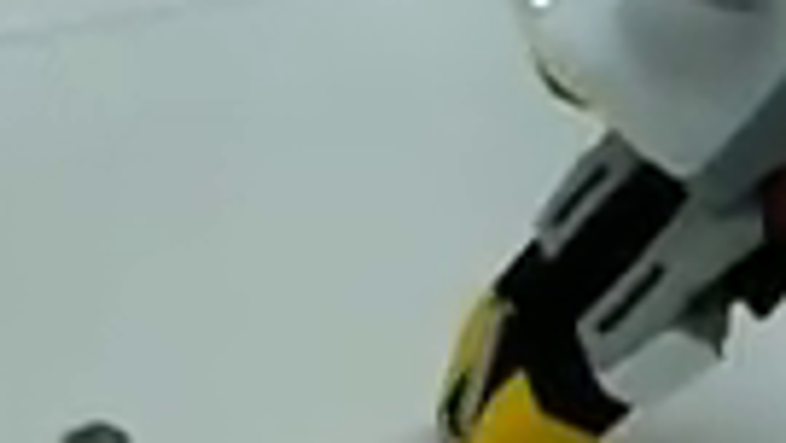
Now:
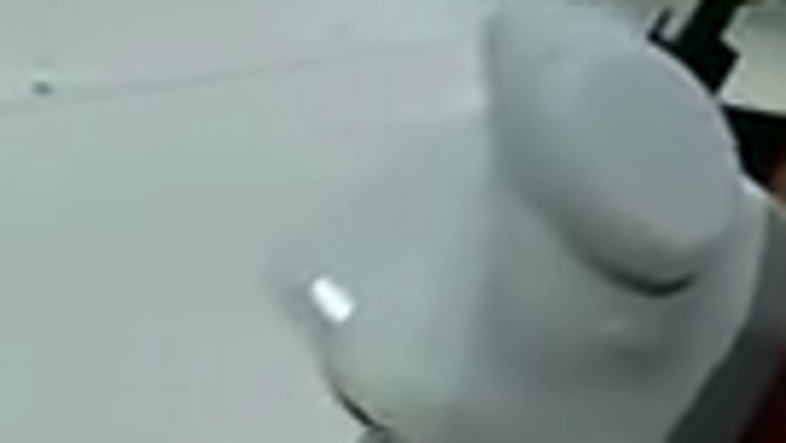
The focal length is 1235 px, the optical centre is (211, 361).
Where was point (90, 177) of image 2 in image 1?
[38, 121]
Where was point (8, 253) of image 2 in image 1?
out of view
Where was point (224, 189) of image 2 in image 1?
[175, 129]
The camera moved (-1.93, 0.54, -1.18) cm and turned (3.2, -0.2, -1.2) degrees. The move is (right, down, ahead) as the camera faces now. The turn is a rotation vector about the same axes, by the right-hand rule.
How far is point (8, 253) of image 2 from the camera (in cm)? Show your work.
Same point in image 1: out of view, so can't triangulate
Depth by eye ~ 52.7 cm
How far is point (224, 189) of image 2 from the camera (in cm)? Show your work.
Same point in image 1: (175, 129)
Lens distortion: small
Without the rotation = (175, 129) rotated by (-3.2, 0.2, 1.2) degrees = (184, 199)
Parallax in x = 184 - 224 = -40 px
Pixels from centre = 184 - 211 = -27 px
Depth = (focal length * move right - pixels from centre * move ahead) / parallax = (1235 * (-1.93) - (-27) * (-1.18)) / (-40) = (-2383.55 - 31.86) / (-40) = -2415.41 / (-40) = 60.4 cm
